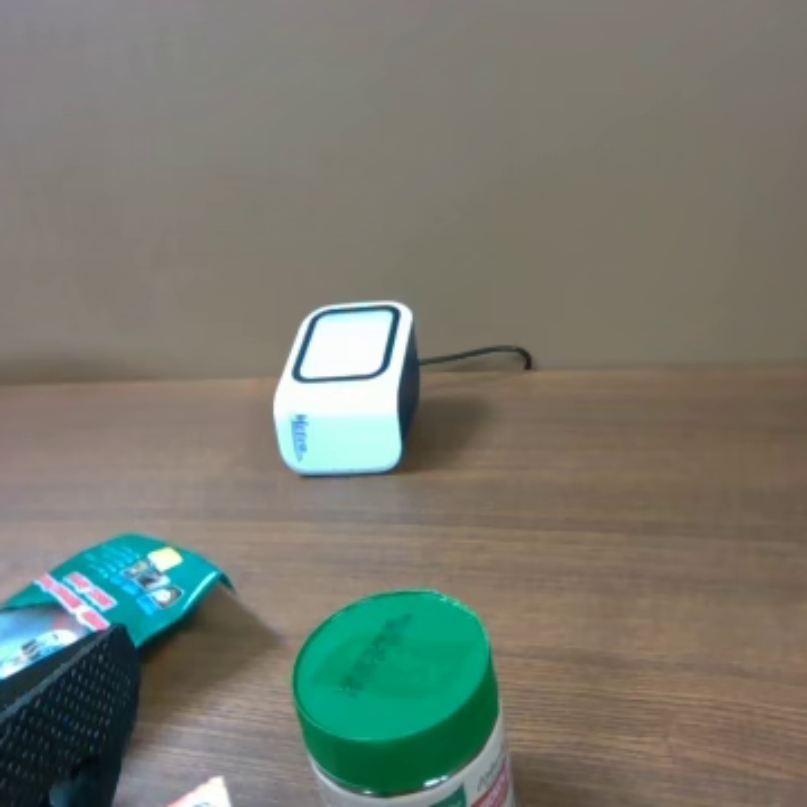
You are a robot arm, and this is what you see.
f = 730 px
Q: From the fingertips, how far forward (along the gripper axis) is the white barcode scanner?
A: 38.8 cm
Q: How far left or right should I steer the arm to line up with the white barcode scanner?
A: Left: 9.9 cm
Q: which way in the cam pic up or down so the jaws face the green-lidded jar
A: Down
